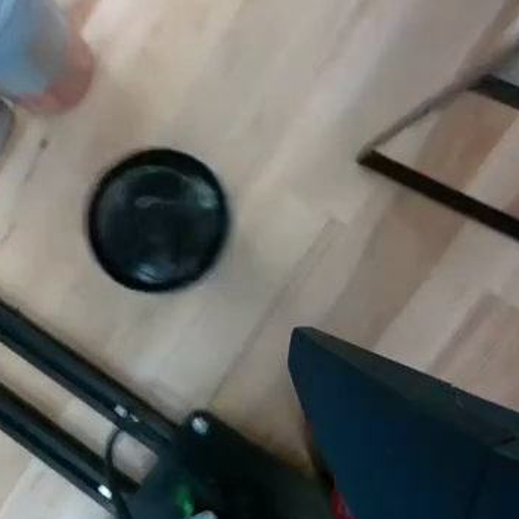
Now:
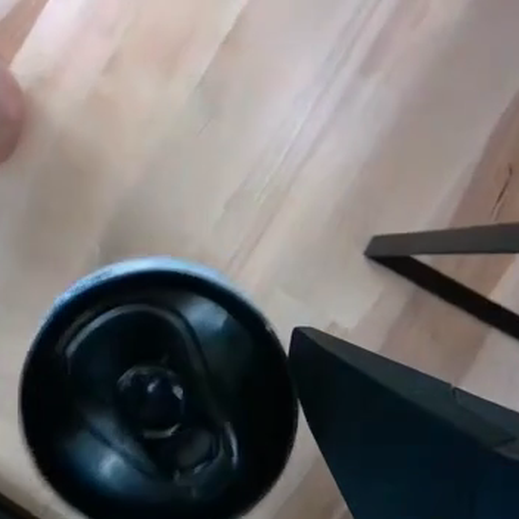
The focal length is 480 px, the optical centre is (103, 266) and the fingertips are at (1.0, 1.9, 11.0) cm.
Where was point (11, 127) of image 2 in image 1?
[82, 77]
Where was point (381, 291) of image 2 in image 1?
[370, 191]
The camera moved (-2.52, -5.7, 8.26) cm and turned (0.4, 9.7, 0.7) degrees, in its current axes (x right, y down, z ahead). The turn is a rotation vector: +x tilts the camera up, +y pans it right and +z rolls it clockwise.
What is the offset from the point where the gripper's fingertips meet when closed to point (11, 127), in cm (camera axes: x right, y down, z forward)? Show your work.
In image 1: (82, 77)
Lens distortion: small
Corrected for the turn = (82, 77) rotated by (-0.4, -9.7, -0.7) degrees = (-3, 77)
Parallax in y = 77 - 127 = -50 px
Pixels from centre = 77 - 266 = -189 px
Depth = (focal length * move down - pixels from centre * move ahead) / parallax = (480 * (-5.7) - (-189) * 8.26) / (-50) = (-2736 - (-1561.14)) / (-50) = -1174.86 / (-50) = 23.5 cm
Right of the camera = (x - centre x) * depth / focal length = (11 - 103) * 23.5 / 480 = -4.5 cm
Down from the camera = (y - centre y) * depth / focal length = (127 - 266) * 23.5 / 480 = -6.8 cm
Offset = (right, down, depth) - fingertips = (-4.5, -6.8, 23.5) - (1.0, 1.9, 11.0) = (-5.5, -8.7, 12.5) cm
Is that point where the fingertips would close? no
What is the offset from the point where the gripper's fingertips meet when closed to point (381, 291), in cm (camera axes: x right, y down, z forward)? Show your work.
In image 1: (370, 191)
Lens distortion: small
Corrected for the turn = (370, 191) rotated by (-0.4, -9.7, -0.7) degrees = (271, 197)
Parallax in x = 271 - 381 = -110 px
Pixels from centre = 271 - 103 = 168 px
Depth = (focal length * move right - pixels from centre * move ahead) / parallax = (480 * (-2.52) - 168 * 8.26) / (-110) = (-1209.6 - 1387.68) / (-110) = -2597.28 / (-110) = 23.6 cm
Right of the camera = (x - centre x) * depth / focal length = (381 - 103) * 23.6 / 480 = 13.7 cm
Down from the camera = (y - centre y) * depth / focal length = (291 - 266) * 23.6 / 480 = 1.2 cm
Offset = (right, down, depth) - fingertips = (13.7, 1.2, 23.6) - (1.0, 1.9, 11.0) = (12.7, -0.7, 12.6) cm
Is that point where the fingertips would close? no
